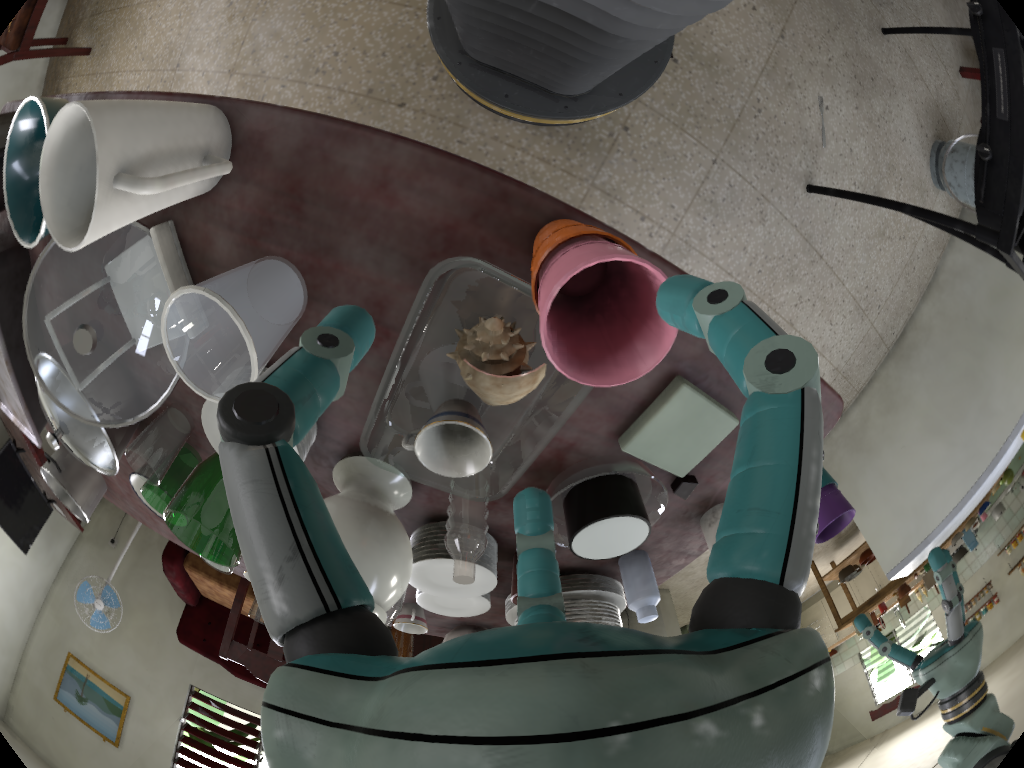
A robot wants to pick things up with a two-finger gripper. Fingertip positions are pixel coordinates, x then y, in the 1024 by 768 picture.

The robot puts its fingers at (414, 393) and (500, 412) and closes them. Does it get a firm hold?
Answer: No

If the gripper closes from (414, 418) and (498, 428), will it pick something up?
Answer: Yes

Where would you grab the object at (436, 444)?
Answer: [[414, 425], [497, 437]]

